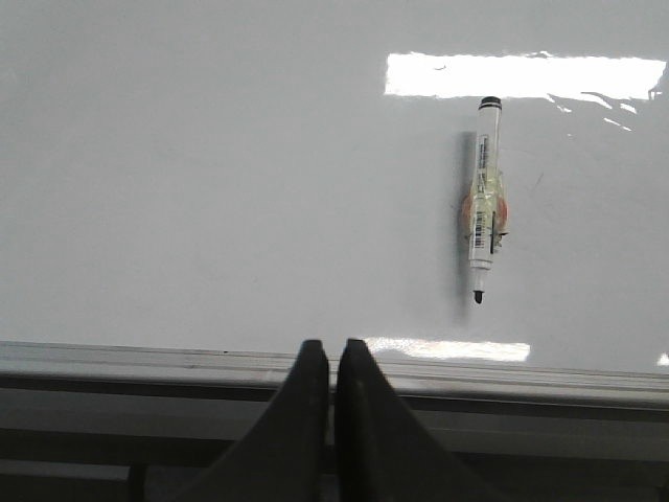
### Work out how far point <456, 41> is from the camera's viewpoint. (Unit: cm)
Roughly 38.5 centimetres.

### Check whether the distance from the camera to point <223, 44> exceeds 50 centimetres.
no

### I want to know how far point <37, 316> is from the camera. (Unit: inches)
It's 12.5 inches away.

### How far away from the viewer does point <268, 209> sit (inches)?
It's about 13.5 inches away.

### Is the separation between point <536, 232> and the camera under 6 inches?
no

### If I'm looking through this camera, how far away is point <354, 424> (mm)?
83 millimetres, roughly.

